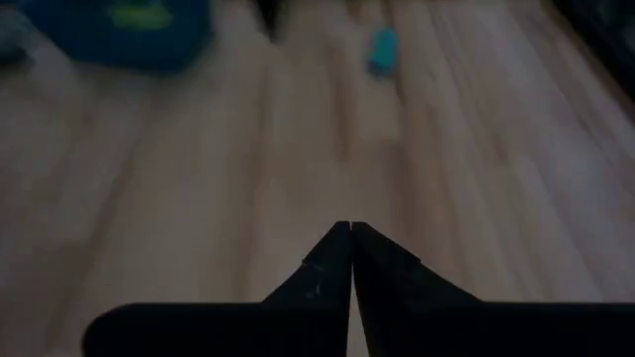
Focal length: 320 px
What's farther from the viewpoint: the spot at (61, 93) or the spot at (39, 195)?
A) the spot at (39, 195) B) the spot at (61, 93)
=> B)
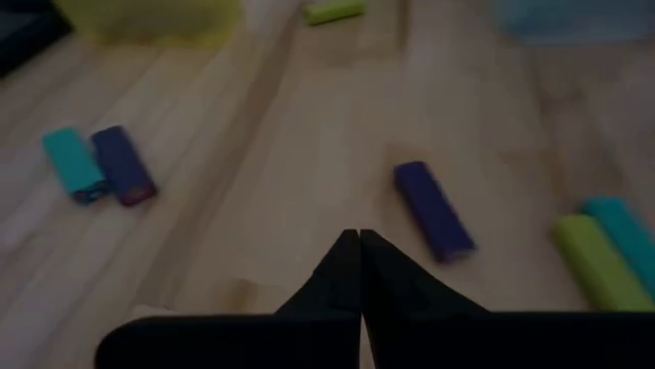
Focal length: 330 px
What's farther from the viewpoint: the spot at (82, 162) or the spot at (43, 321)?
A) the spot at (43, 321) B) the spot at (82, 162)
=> B)
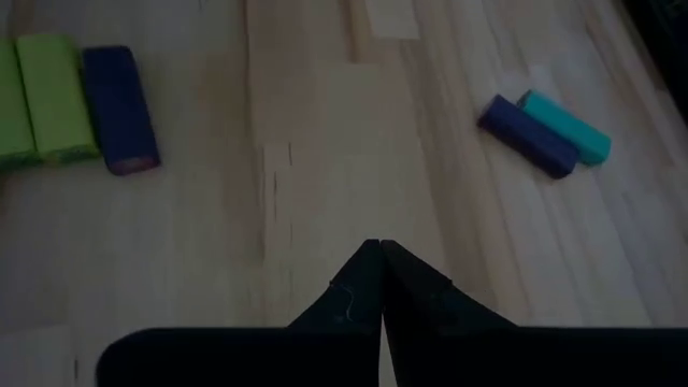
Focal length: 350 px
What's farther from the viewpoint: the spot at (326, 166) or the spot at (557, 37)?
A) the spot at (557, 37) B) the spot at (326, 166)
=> A)
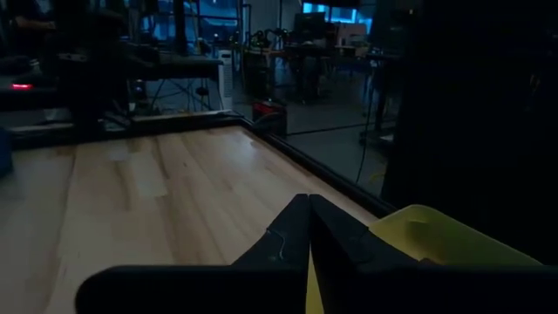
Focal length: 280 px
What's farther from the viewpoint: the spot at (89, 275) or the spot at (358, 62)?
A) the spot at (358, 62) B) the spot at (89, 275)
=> A)
